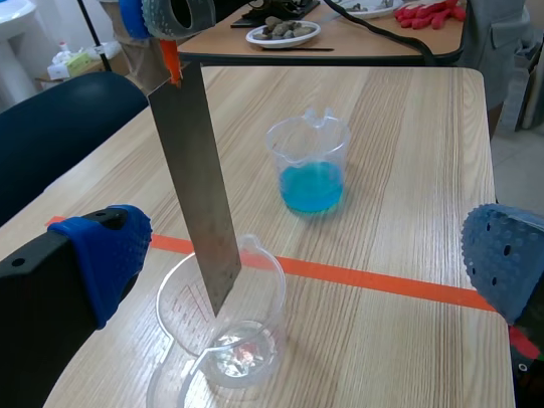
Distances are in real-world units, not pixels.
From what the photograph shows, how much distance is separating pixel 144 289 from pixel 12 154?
398mm

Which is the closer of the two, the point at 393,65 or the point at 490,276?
the point at 490,276

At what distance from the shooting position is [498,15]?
102.4 cm

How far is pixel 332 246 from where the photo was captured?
418 mm

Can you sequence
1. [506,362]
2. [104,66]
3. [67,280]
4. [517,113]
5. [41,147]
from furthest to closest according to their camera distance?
[104,66]
[517,113]
[41,147]
[506,362]
[67,280]

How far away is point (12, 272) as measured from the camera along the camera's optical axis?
0.073m

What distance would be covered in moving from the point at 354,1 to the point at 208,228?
108.8 centimetres

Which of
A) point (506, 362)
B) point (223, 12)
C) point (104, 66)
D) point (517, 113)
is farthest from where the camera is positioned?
point (104, 66)

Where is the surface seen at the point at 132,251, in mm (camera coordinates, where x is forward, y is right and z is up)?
(105, -37, -13)

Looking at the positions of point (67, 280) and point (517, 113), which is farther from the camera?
point (517, 113)

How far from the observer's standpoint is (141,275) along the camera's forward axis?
423 mm

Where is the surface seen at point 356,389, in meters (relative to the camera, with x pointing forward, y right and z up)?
(0.300, 0.065, -0.142)

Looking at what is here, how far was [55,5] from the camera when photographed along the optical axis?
6.866 feet

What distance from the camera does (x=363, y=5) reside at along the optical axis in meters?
1.069

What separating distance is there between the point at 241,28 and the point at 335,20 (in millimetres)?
250

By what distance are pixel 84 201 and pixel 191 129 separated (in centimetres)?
42.3

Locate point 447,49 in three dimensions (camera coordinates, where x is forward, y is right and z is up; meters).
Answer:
(0.785, 0.353, 0.310)

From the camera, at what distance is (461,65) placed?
0.954 m

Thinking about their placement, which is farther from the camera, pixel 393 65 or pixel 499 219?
pixel 393 65

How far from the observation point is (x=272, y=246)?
16.95 inches

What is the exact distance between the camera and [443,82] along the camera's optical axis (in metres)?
0.683

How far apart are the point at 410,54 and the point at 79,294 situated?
2.699ft
